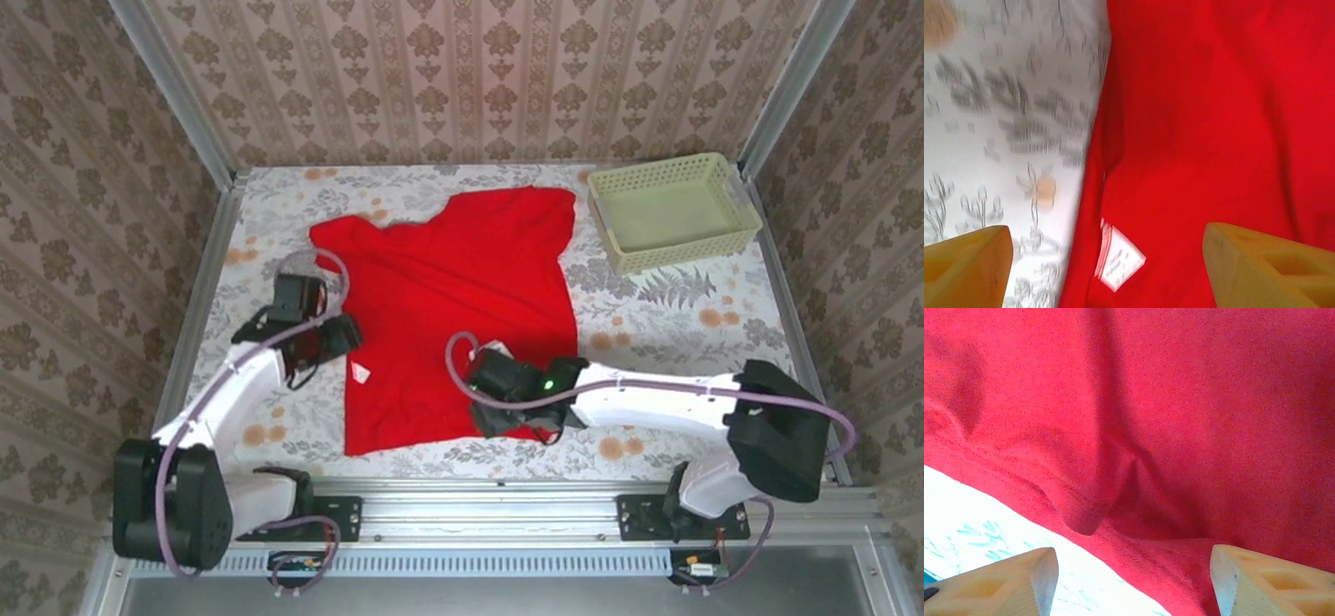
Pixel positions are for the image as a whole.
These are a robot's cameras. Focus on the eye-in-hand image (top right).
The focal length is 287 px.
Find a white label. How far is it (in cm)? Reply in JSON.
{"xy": [1118, 262], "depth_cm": 16.5}
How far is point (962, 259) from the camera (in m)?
0.07
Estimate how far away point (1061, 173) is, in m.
0.16
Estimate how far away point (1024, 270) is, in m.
0.15
